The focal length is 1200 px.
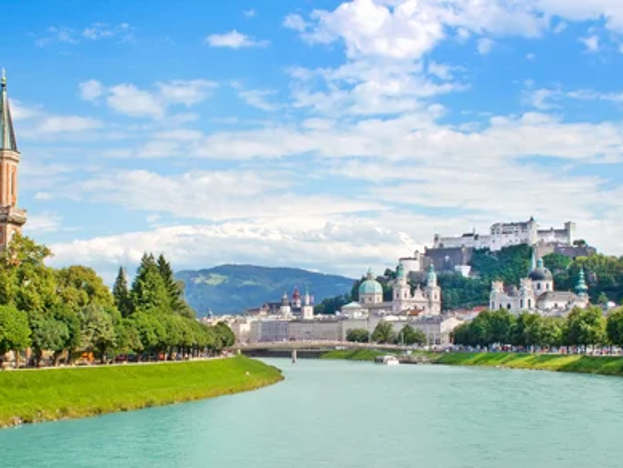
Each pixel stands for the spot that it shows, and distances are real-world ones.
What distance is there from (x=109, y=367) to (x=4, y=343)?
834cm

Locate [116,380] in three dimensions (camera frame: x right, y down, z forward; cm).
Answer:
(-1065, 798, 6517)

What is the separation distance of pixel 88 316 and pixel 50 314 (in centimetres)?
361

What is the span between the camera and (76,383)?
6081cm

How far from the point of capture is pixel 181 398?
67.3 meters

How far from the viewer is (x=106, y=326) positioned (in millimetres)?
72645

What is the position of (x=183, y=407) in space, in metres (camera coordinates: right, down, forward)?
(-6.76, 9.17, 63.16)

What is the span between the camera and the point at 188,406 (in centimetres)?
6435

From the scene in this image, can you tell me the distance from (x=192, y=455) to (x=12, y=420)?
1100 centimetres

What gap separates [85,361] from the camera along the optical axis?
258 feet

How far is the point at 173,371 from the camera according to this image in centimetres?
7651

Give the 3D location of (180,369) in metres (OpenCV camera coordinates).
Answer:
(-8.60, 8.86, 78.39)

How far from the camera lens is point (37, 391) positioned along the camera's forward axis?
55950 millimetres

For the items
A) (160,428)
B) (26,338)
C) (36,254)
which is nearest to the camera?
(160,428)

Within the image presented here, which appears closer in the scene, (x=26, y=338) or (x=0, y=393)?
(x=0, y=393)

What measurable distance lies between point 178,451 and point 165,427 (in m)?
8.37

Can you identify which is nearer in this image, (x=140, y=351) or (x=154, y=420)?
(x=154, y=420)

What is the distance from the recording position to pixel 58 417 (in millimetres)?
53721

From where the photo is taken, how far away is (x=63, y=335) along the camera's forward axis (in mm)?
67061

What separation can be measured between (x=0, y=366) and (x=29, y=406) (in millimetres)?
10725

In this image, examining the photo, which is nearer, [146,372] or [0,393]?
[0,393]

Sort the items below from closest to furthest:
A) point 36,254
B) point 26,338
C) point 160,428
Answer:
point 160,428 < point 26,338 < point 36,254

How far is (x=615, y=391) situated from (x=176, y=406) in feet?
96.5
